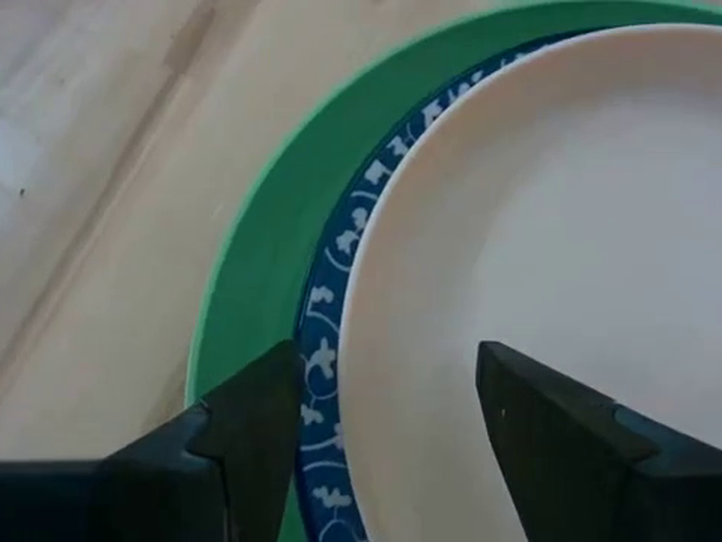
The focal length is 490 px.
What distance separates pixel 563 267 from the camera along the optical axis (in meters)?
0.14

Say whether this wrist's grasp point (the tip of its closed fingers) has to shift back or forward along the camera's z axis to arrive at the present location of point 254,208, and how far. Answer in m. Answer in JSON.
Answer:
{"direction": "forward", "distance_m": 0.028}

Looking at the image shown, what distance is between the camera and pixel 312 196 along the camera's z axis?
139 millimetres

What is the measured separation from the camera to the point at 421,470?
0.400 ft

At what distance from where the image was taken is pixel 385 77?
149 millimetres

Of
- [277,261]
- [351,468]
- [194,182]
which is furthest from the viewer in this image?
[194,182]

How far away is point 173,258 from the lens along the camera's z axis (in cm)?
17.5

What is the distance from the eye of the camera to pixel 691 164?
5.71 inches

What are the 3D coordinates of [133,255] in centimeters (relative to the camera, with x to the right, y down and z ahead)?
(-8.3, -0.6, 17.5)

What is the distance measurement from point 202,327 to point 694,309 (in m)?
0.14

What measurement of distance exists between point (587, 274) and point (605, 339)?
19 mm

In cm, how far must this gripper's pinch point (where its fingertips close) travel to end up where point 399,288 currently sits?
2.4

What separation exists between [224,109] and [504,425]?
0.16 meters

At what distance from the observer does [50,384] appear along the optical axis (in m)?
0.16

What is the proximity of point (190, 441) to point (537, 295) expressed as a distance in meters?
0.10

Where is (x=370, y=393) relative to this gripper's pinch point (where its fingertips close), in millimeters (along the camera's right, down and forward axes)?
(-5, 10, 11)

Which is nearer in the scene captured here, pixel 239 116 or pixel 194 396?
pixel 194 396

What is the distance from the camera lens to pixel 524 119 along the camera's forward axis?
0.14 m

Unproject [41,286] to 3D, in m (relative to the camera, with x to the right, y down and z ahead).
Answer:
(-0.115, 0.006, 0.171)

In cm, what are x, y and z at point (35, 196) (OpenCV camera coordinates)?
(-12.2, -2.8, 17.8)

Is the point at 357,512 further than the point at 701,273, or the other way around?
the point at 701,273

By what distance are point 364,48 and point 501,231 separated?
0.347 ft

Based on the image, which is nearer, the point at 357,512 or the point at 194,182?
the point at 357,512

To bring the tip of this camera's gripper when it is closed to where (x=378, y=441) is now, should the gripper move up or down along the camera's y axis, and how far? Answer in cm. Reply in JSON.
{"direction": "down", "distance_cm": 2.2}

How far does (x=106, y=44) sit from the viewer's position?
19.5 centimetres

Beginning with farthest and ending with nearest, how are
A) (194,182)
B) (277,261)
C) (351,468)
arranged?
1. (194,182)
2. (277,261)
3. (351,468)
